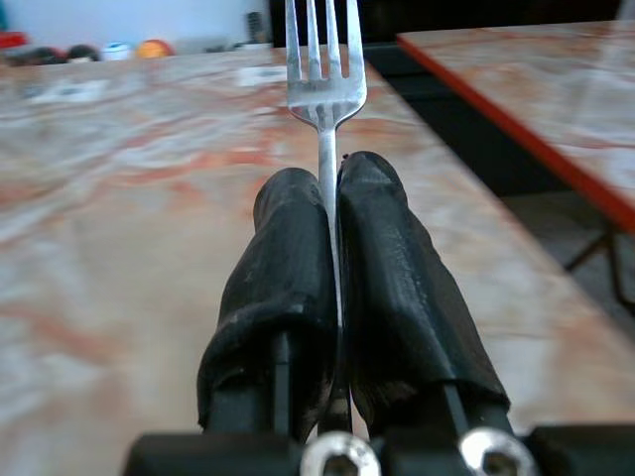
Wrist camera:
Does point (605, 158) fall at a range of less than 440 mm from the camera?
(A) Yes (B) No
-> (A)
Does point (257, 97) appear deeper in the image than point (386, 142)?
(A) No (B) Yes
-> (B)
What is the depth value of point (516, 321)?
(A) 374 mm (B) 201 mm
-> (B)
distance from point (92, 277) to point (71, 107)?
(A) 1397 mm (B) 442 mm (C) 786 mm
-> (B)
Find the real distance, not the image one, between point (112, 291) and point (516, 321).
(A) 81 mm (B) 222 mm (C) 49 mm (D) 134 mm
-> (B)
Does the camera see point (92, 277) from a shorter distance than point (71, 107)?
(A) No (B) Yes
-> (B)
